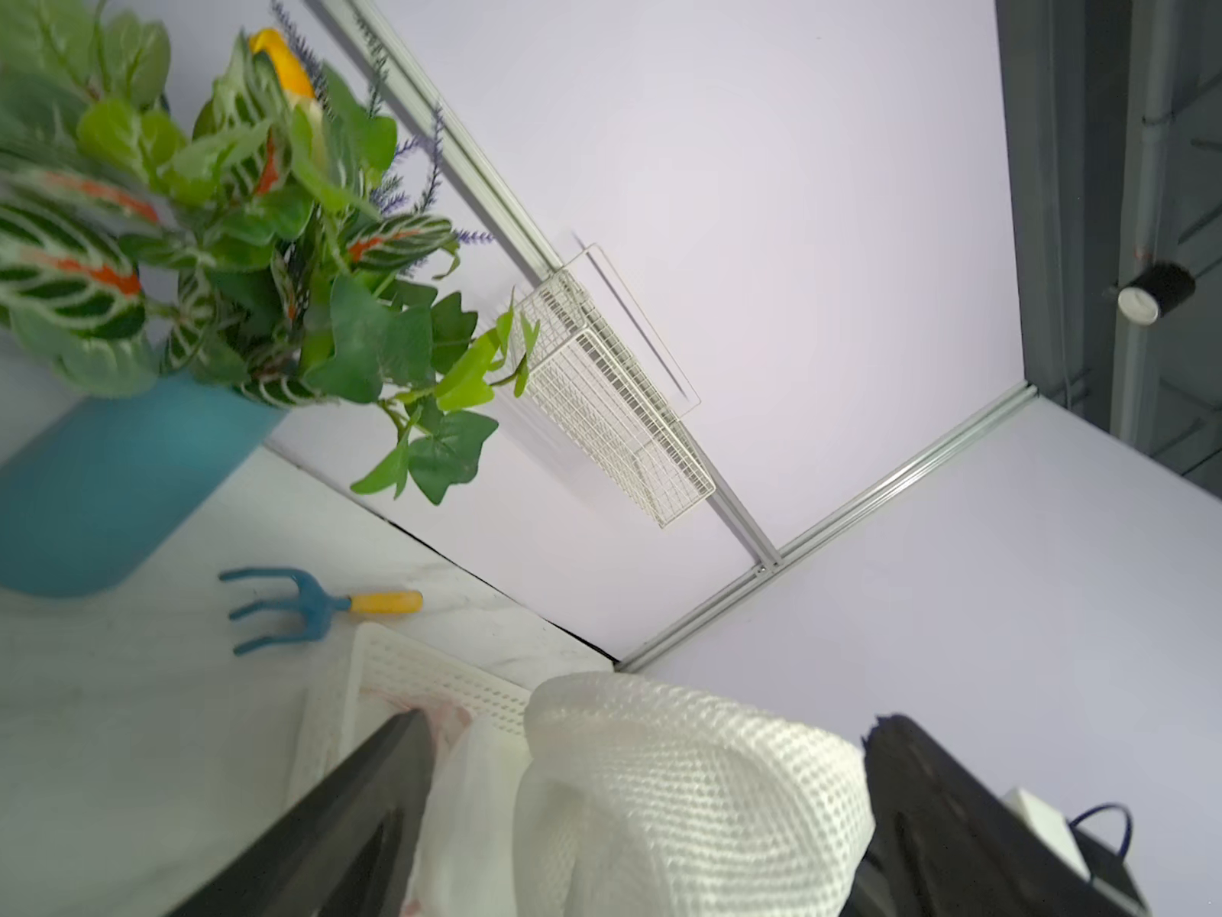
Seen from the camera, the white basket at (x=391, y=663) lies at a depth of 50.3 centimeters.
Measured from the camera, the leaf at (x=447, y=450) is 32.9 centimeters away.
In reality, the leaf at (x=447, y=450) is 6.1 centimeters wide.
